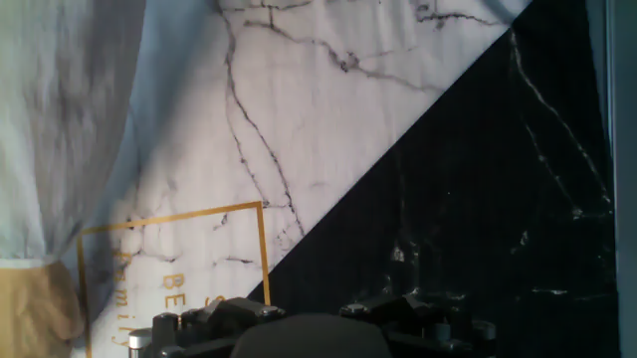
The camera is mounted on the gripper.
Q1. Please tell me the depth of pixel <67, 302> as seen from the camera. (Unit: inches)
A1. 14.2in

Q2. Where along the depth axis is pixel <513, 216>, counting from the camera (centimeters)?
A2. 42.6cm

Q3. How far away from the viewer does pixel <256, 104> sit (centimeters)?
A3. 42.3cm

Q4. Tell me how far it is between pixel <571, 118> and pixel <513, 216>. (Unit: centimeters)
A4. 10.8cm

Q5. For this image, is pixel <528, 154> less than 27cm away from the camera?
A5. No

